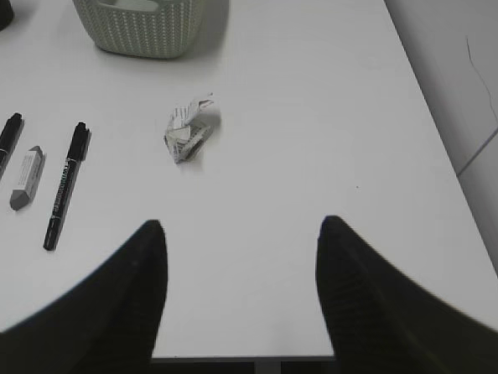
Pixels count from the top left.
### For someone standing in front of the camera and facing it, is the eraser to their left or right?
right

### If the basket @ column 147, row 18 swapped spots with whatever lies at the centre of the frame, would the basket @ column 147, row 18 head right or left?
right

